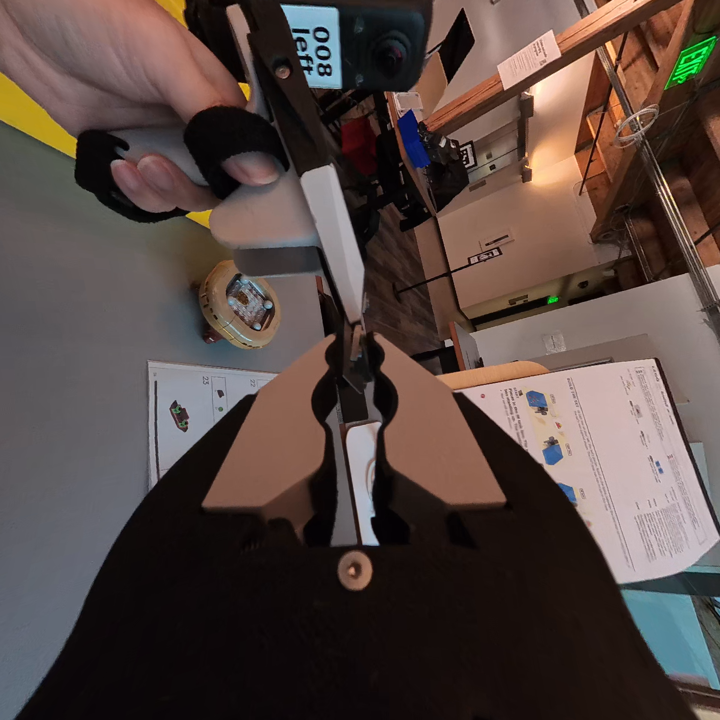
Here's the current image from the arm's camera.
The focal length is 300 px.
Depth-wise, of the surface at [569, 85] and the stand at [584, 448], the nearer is the stand at [584, 448].
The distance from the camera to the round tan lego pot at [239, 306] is 338 millimeters.
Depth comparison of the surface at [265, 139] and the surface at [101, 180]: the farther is the surface at [101, 180].
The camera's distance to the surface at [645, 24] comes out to 3308 millimeters.
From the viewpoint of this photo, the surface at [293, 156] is 123 millimeters away.
